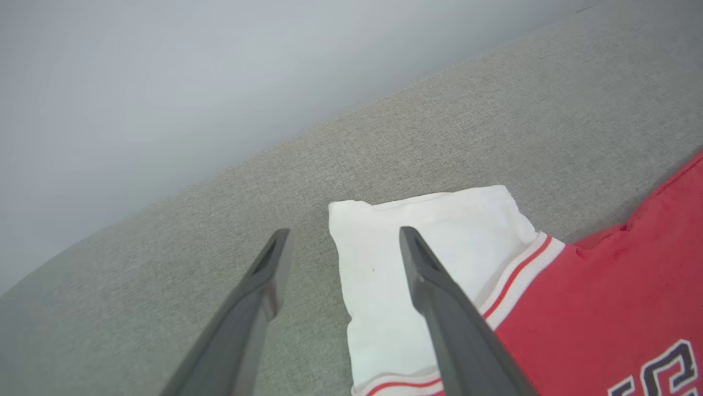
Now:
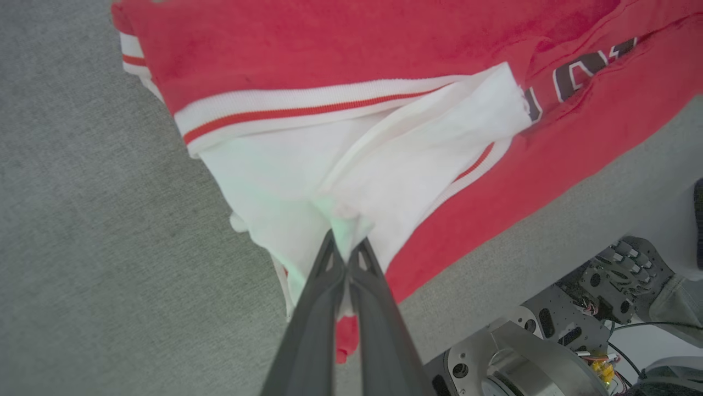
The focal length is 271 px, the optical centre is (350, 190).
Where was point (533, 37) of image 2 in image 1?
out of view
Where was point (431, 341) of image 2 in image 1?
out of view
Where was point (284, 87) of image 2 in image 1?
out of view
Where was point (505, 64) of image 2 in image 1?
out of view
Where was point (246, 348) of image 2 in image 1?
out of view
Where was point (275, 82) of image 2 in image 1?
out of view
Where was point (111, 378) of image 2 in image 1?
out of view
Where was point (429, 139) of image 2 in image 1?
out of view
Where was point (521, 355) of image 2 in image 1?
out of view
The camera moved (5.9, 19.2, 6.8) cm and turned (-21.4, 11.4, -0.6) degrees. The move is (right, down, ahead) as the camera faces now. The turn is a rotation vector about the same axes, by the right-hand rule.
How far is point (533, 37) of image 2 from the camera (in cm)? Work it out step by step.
In image 1: out of view, so can't triangulate
Depth ~ 16.2 cm
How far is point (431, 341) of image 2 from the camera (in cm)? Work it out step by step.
In image 1: out of view, so can't triangulate
Depth ~ 19.1 cm
